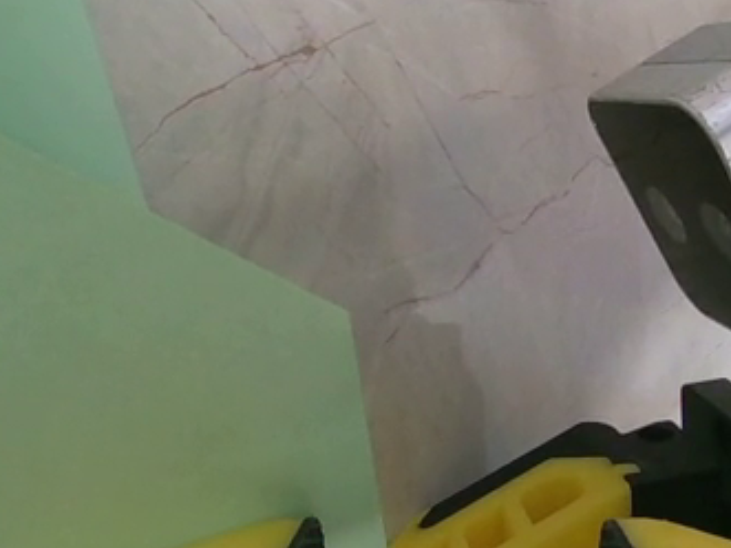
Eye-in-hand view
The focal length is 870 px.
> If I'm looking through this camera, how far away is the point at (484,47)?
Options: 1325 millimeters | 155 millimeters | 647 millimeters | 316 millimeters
155 millimeters
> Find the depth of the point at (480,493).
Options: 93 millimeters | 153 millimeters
153 millimeters
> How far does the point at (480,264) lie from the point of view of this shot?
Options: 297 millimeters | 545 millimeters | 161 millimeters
161 millimeters
